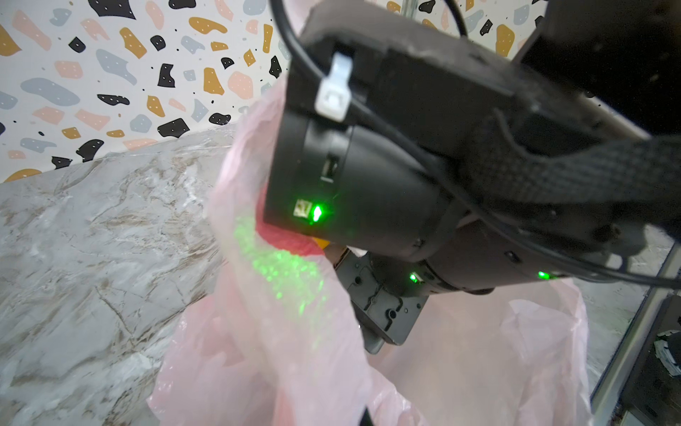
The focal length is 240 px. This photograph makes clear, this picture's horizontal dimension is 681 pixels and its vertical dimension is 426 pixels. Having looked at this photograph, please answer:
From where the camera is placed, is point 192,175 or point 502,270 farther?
point 192,175

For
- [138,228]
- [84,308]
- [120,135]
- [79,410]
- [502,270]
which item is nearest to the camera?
[502,270]

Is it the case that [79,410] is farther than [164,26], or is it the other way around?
[164,26]

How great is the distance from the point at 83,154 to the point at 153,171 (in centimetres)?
16.2

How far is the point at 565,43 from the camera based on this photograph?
79mm

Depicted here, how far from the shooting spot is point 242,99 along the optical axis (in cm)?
57.7

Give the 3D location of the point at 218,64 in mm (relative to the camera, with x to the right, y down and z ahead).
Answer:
(-252, -319, 511)

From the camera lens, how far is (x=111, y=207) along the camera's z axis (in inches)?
15.15

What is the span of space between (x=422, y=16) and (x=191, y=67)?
2.018ft

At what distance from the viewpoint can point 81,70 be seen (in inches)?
15.90

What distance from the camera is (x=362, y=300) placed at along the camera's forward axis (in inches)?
6.44

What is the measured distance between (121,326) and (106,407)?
7.5 centimetres

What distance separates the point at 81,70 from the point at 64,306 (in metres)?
0.370

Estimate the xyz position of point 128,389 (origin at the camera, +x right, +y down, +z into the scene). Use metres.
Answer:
(-0.209, 0.154, 0.240)

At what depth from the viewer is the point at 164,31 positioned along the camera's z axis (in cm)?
43.4

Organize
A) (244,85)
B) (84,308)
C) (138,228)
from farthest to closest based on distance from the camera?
(244,85)
(138,228)
(84,308)

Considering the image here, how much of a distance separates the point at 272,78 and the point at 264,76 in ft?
0.070

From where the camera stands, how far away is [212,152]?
0.488m

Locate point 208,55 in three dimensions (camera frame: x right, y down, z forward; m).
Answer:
(-0.263, -0.325, 0.491)

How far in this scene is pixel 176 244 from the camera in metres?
0.347

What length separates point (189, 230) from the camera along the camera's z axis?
1.193ft

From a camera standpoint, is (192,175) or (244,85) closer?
(192,175)

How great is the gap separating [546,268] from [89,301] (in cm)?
43.4
